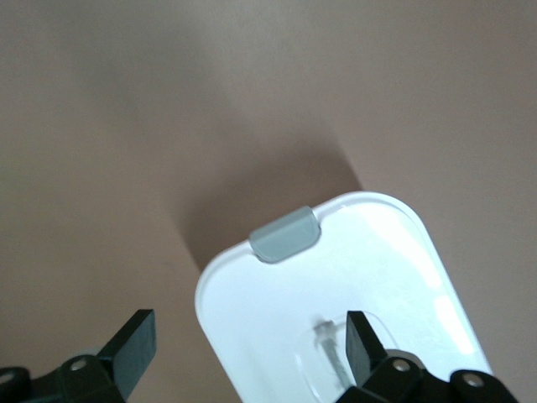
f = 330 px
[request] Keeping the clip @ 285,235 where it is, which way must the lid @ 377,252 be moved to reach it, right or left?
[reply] Left
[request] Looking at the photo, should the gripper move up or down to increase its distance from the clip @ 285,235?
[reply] Down
